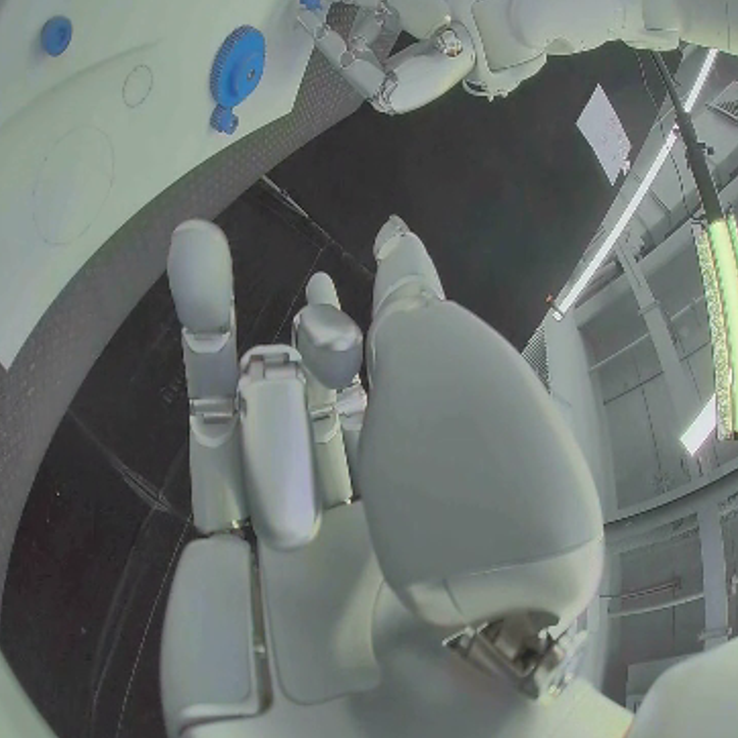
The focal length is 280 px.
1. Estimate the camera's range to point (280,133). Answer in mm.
321 millimeters
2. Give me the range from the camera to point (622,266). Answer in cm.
196.8 centimeters
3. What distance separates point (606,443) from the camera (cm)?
216.6 centimeters
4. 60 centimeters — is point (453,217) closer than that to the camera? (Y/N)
N
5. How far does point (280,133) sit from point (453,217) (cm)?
81.4 centimeters
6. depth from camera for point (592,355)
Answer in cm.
257.9 centimeters
